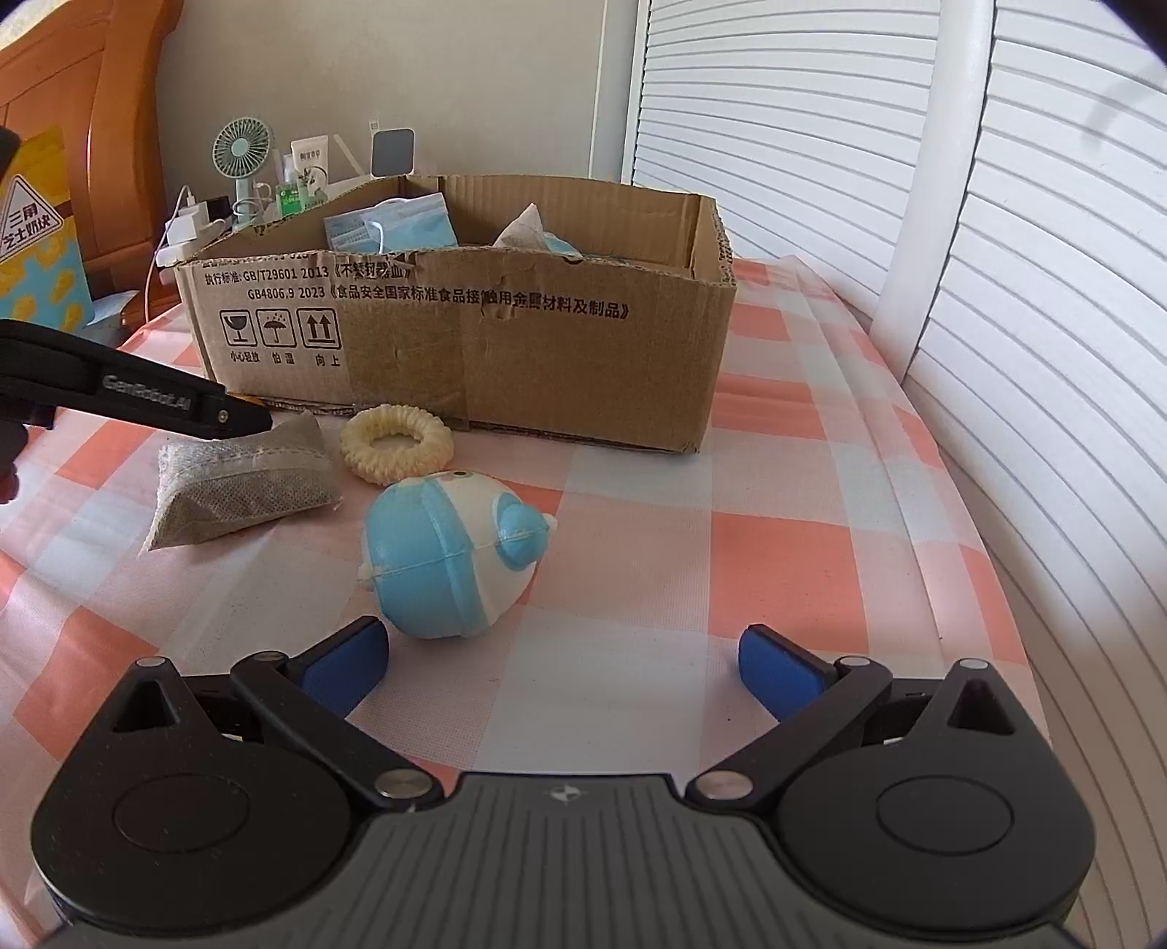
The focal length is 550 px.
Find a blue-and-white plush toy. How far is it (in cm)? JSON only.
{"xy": [456, 548], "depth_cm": 12.7}
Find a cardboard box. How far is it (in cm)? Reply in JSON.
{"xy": [605, 347], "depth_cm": 18.9}
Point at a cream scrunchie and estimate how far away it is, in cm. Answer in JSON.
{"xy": [383, 466], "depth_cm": 19.0}
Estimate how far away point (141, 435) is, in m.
0.22
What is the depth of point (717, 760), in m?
0.12
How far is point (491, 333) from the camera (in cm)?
19.2
